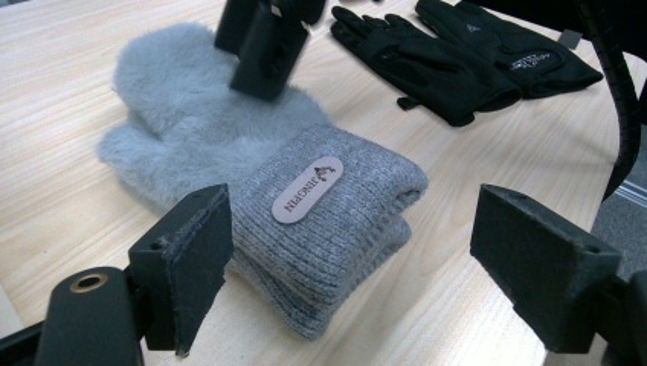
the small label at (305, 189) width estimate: 12 mm
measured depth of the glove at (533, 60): 325 mm
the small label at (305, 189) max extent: 38 mm
